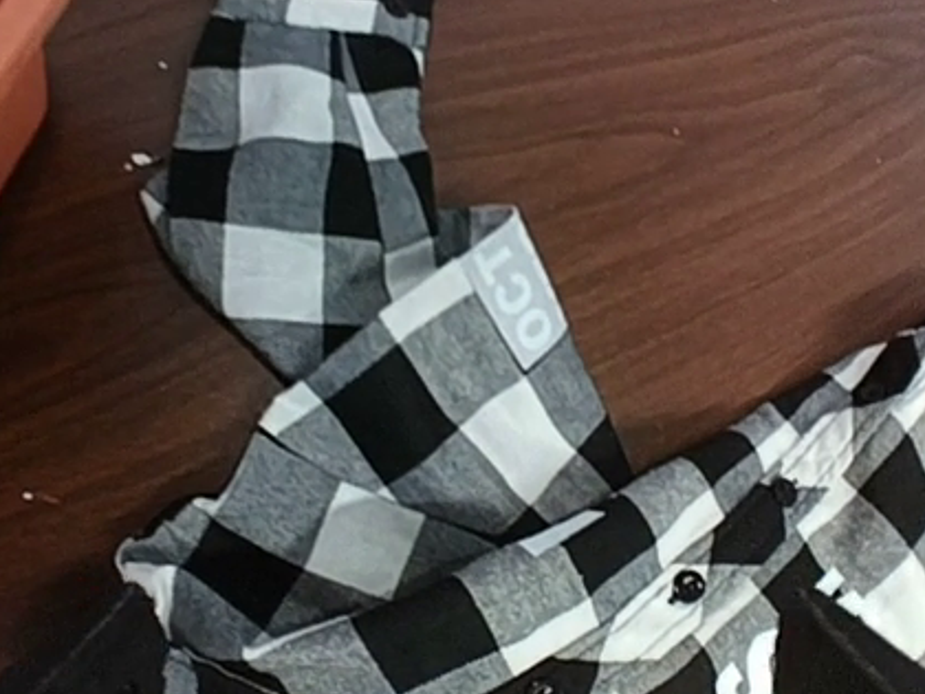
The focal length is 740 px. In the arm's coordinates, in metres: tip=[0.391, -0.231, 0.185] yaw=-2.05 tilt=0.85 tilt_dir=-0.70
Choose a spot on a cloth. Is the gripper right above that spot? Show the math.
Cloth: at (395, 609)
Where the gripper would land: (351, 587)
Error right in the picture ≈ 0.010 m
Error up in the picture ≈ -0.004 m
Picture right, in the arm's axes = (cos(yaw), sin(yaw)) = (cos(-2.05), sin(-2.05)) = (-0.461, -0.887)
Picture up, in the arm's axes = (-sin(yaw), cos(yaw)) = (0.887, -0.461)
Move = error right × picture right + error up × picture up = 0.010 × (-0.461, -0.887) + (-0.004) × (0.887, -0.461) = (-0.008, -0.007) m
Goal = tip + move = (0.391, -0.231) + (-0.008, -0.007) = (0.383, -0.238) m
Length of the move = √((-0.008)² + (-0.007)²) = 0.011 m
Lined up (within 0.02 m)? 0.011 < 0.02, so yes
